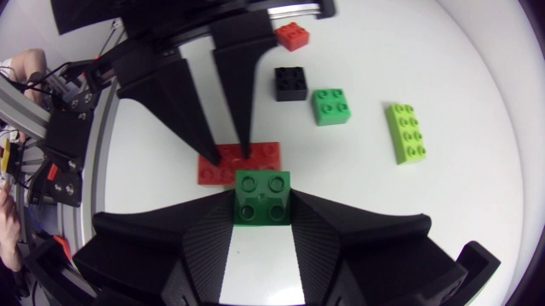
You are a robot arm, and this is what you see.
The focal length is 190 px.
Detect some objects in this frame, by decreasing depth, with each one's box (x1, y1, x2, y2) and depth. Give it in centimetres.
- red toy brick: [275, 22, 309, 51], 20.5 cm
- black toy brick: [275, 67, 308, 101], 18.4 cm
- bright green toy brick: [312, 88, 351, 126], 17.1 cm
- bright green toy brick: [386, 104, 426, 164], 16.0 cm
- red toy brick: [198, 142, 280, 185], 13.7 cm
- bright green toy brick: [234, 170, 290, 226], 10.1 cm

